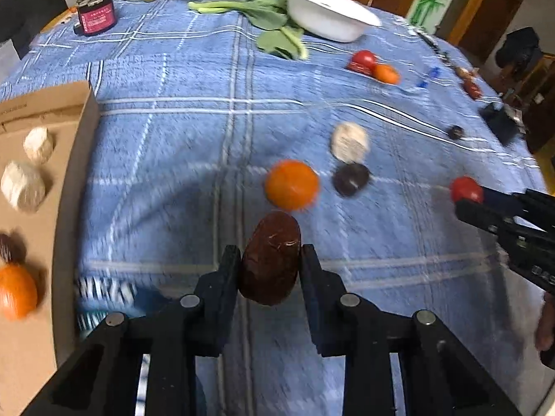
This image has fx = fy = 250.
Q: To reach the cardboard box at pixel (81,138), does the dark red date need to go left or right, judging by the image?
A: Left.
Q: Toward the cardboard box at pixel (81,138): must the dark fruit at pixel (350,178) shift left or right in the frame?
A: Left.
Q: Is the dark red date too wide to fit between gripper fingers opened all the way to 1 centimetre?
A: Yes.
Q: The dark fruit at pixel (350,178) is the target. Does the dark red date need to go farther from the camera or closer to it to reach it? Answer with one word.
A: Farther.
